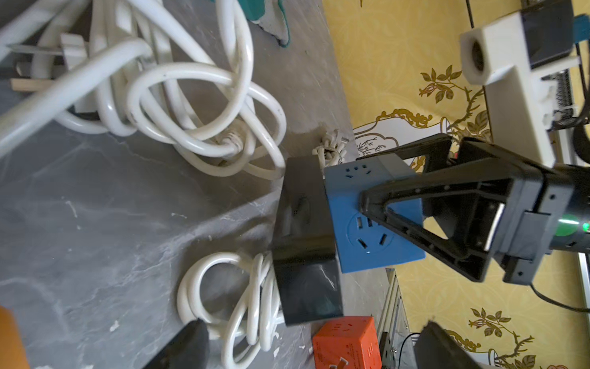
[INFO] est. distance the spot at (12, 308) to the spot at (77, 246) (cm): 3.1
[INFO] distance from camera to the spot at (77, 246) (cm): 14.2
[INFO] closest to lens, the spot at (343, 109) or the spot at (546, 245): spot at (546, 245)
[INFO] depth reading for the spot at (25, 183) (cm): 13.0
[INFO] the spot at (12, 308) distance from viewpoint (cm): 11.9
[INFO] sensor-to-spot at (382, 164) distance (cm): 19.0
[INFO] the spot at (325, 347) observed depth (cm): 30.0
